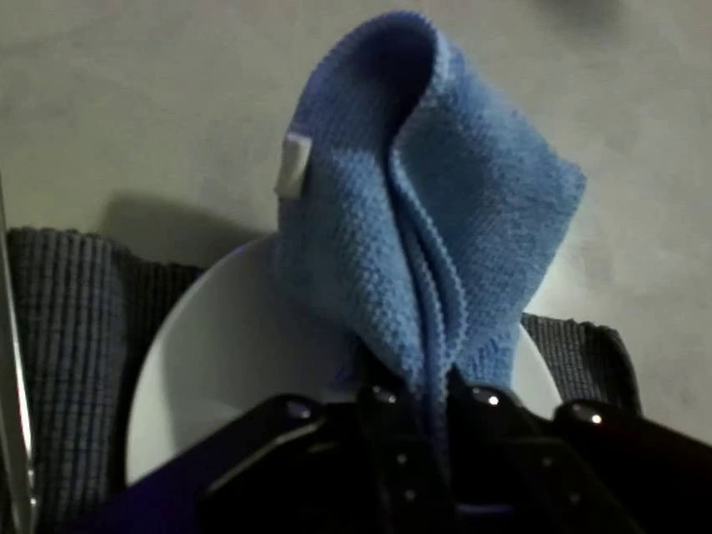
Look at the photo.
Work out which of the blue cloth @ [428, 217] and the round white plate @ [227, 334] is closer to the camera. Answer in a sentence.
Of the blue cloth @ [428, 217] and the round white plate @ [227, 334], the one in front from the camera's view is the blue cloth.
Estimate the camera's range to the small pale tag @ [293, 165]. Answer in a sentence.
The z-distance from the camera to the small pale tag @ [293, 165] is 0.145 m.
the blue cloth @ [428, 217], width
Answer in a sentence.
The width across the blue cloth @ [428, 217] works out to 0.079 m.
